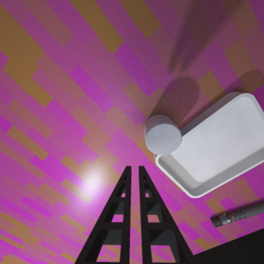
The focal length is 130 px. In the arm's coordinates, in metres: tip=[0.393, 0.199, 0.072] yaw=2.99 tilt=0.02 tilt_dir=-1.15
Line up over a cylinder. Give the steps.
Cylinder: pixel (161, 135)
Going straight down, the gripper lands at: (135, 139)
Error right in the picture ≈ 0.027 m
Error up in the picture ≈ 0.019 m
Picture right, in the arm's axes = (cos(yaw), sin(yaw)) = (cos(2.99), sin(2.99)) = (-0.989, 0.151)
Picture up, in the arm's axes = (-sin(yaw), cos(yaw)) = (-0.151, -0.989)
Move = error right × picture right + error up × picture up = 0.027 × (-0.989, 0.151) + 0.019 × (-0.151, -0.989) = (-0.030, -0.015) m
Target = tip + move = (0.393, 0.199) + (-0.030, -0.015) = (0.363, 0.184) m
Distance to move = √((-0.030)² + (-0.015)²) = 0.034 m
Lined up before the move (within 0.02 m)? 0.034 ≥ 0.02, so no
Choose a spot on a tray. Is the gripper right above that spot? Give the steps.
Tray: pixel (217, 146)
Going straight down, the gripper lands at: (135, 139)
Error right in the picture ≈ 0.106 m
Error up in the picture ≈ -0.008 m
Picture right, in the arm's axes = (cos(yaw), sin(yaw)) = (cos(2.99), sin(2.99)) = (-0.989, 0.151)
Picture up, in the arm's axes = (-sin(yaw), cos(yaw)) = (-0.151, -0.989)
Move = error right × picture right + error up × picture up = 0.106 × (-0.989, 0.151) + (-0.008) × (-0.151, -0.989) = (-0.104, 0.024) m
Target = tip + move = (0.393, 0.199) + (-0.104, 0.024) = (0.289, 0.223) m
Distance to move = √((-0.104)² + 0.024²) = 0.107 m
Lined up (within 0.02 m)? 0.107 ≥ 0.02, so no
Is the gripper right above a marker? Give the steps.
Marker: pixel (238, 214)
Going straight down, the gripper lands at: (135, 139)
Error right in the picture ≈ 0.164 m
Error up in the picture ≈ -0.129 m
Picture right, in the arm's axes = (cos(yaw), sin(yaw)) = (cos(2.99), sin(2.99)) = (-0.989, 0.151)
Picture up, in the arm's axes = (-sin(yaw), cos(yaw)) = (-0.151, -0.989)
Move = error right × picture right + error up × picture up = 0.164 × (-0.989, 0.151) + (-0.129) × (-0.151, -0.989) = (-0.143, 0.152) m
Target = tip + move = (0.393, 0.199) + (-0.143, 0.152) = (0.250, 0.351) m
Distance to move = √((-0.143)² + 0.152²) = 0.209 m
Lined up (within 0.02 m)? 0.209 ≥ 0.02, so no
